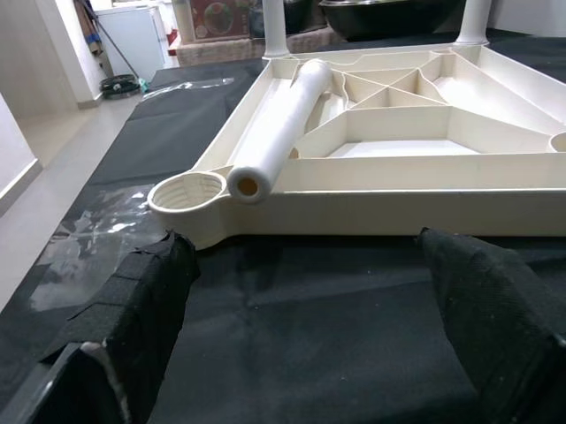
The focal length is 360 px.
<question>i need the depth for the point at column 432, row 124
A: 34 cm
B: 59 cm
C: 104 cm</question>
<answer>A</answer>
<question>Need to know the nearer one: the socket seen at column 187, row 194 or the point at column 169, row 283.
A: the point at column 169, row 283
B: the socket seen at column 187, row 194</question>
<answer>A</answer>
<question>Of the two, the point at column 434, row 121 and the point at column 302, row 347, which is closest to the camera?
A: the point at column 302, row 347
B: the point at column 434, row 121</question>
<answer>A</answer>
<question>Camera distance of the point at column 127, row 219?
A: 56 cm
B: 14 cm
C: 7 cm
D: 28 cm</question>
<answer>D</answer>
